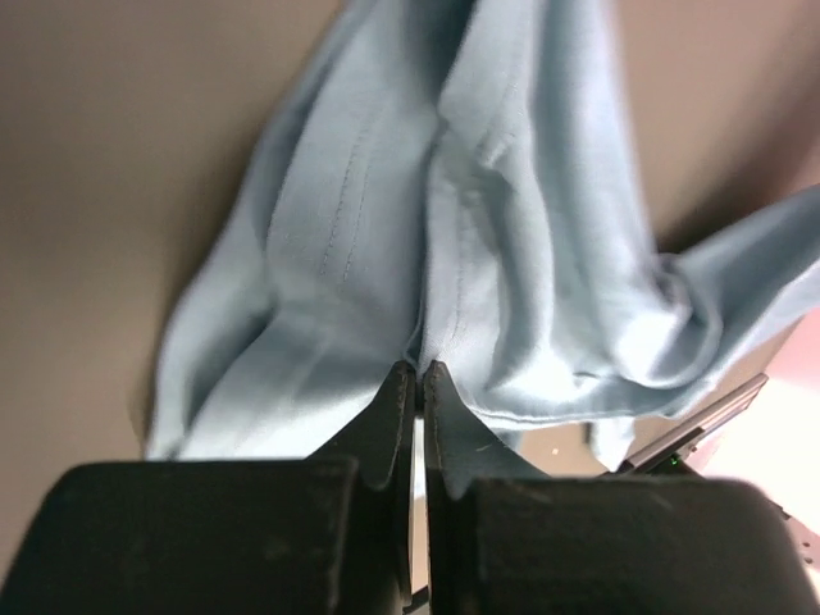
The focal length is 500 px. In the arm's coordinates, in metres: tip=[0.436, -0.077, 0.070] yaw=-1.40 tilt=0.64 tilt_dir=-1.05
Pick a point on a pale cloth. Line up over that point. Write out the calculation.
Pale cloth: pixel (513, 232)
Where the gripper would land: (361, 312)
Error right in the picture ≈ 0.059 m
Error up in the picture ≈ 0.016 m
Picture right, in the arm's axes = (cos(yaw), sin(yaw)) = (cos(-1.40), sin(-1.40)) = (0.170, -0.985)
Picture up, in the arm's axes = (-sin(yaw), cos(yaw)) = (0.985, 0.170)
Move = error right * picture right + error up * picture up = 0.059 * (0.170, -0.985) + 0.016 * (0.985, 0.170) = (0.026, -0.055) m
Target = tip + move = (0.436, -0.077) + (0.026, -0.055) = (0.462, -0.132) m
Length of the move = sqrt(0.026^2 + (-0.055)^2) = 0.061 m
Lined up before moving (within 0.02 m)? 0.061 >= 0.02, so no
